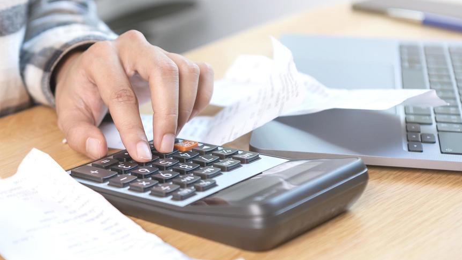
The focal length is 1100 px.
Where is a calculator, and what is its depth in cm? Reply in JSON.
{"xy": [227, 191], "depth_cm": 53.2}
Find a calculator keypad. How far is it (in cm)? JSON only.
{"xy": [174, 173], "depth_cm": 56.5}
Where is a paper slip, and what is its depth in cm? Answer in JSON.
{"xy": [84, 244], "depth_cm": 51.6}
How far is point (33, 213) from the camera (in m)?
0.544
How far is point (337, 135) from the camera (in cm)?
63.3
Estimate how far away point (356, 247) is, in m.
0.519
